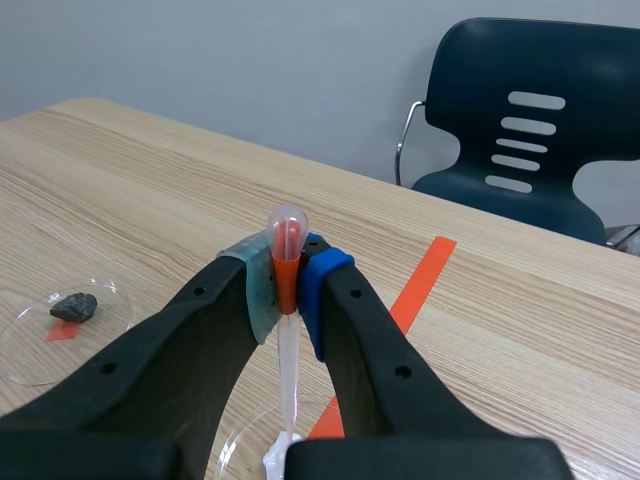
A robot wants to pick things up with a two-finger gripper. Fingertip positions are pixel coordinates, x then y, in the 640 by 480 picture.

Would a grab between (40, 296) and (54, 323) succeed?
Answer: No

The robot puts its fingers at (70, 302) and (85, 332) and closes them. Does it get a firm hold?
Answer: Yes

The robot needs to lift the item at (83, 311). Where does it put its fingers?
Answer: [[41, 336], [113, 292]]

